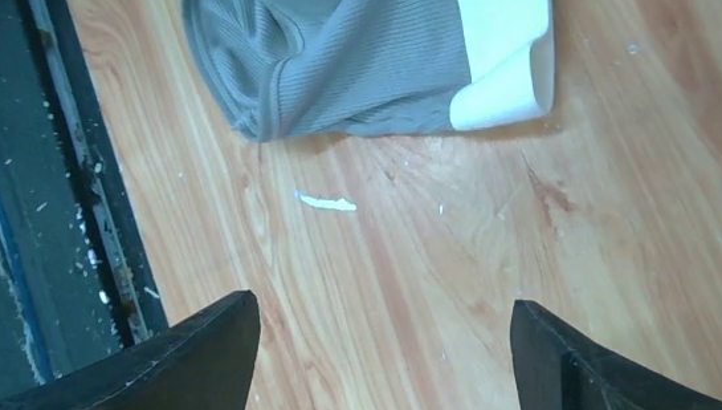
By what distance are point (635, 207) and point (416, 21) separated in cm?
11.2

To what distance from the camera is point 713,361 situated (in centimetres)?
18.5

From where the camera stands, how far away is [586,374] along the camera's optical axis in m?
0.084

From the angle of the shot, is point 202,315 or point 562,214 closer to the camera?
point 202,315

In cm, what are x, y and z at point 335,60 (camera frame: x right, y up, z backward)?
(-0.9, 5.8, -23.7)

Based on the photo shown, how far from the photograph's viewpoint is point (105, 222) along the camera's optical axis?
0.334 m

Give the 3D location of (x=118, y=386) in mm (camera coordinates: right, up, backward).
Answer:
(-37, -28, -88)

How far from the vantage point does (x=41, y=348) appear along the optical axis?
343 millimetres

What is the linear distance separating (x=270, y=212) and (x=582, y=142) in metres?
0.143

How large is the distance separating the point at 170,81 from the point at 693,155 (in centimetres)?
24.7

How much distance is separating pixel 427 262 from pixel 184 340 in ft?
0.459

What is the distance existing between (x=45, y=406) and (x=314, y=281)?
0.182 meters

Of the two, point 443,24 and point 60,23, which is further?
point 60,23

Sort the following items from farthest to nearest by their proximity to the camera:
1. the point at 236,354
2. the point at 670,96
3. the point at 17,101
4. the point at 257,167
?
the point at 17,101
the point at 257,167
the point at 670,96
the point at 236,354

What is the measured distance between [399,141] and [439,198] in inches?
1.20

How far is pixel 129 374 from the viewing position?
3.70 inches

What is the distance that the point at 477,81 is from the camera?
0.721 feet

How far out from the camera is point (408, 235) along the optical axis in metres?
0.241

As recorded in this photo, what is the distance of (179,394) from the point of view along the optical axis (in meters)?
0.099

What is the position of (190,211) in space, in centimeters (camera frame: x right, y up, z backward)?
(-8.6, -0.4, -29.7)

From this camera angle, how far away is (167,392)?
0.311 feet

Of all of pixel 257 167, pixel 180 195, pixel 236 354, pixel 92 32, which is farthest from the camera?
pixel 92 32

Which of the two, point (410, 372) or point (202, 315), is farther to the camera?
point (410, 372)
